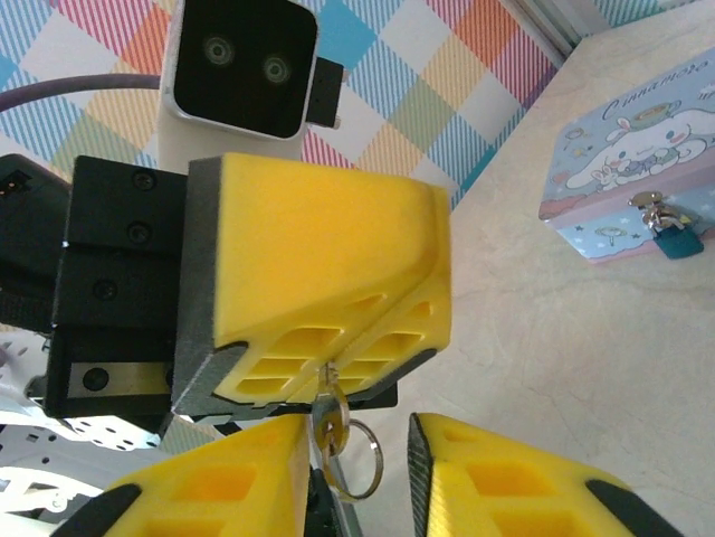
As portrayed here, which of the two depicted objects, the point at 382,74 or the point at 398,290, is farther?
the point at 382,74

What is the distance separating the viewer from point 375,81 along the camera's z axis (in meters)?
0.682

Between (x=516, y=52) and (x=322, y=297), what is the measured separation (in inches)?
31.70

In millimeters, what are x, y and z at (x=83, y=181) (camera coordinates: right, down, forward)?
(-69, -23, 111)

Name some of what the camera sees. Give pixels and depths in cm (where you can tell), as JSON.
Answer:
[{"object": "small key", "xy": [326, 413], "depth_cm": 8.8}, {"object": "pale blue cartoon tin", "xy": [626, 147], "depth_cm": 35.5}, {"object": "key ring", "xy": [360, 461]}, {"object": "padlock", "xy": [678, 239], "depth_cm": 33.3}]

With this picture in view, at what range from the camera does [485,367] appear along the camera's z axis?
45.0cm

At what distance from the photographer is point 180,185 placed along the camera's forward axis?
12.4 centimetres

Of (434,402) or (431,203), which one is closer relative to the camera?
(431,203)

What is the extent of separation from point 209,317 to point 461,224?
0.618 m

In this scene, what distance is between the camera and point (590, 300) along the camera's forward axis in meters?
0.393

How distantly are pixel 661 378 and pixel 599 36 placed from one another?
0.557 metres

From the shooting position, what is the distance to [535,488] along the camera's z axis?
0.214ft

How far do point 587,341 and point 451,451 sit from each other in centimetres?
35.3

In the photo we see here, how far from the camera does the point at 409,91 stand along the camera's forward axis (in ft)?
2.290

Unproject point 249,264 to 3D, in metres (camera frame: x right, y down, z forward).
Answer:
(-0.016, -0.001, 0.070)

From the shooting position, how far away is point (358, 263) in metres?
0.066

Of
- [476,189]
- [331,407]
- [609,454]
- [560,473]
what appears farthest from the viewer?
[476,189]

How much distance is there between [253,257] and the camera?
7.0cm
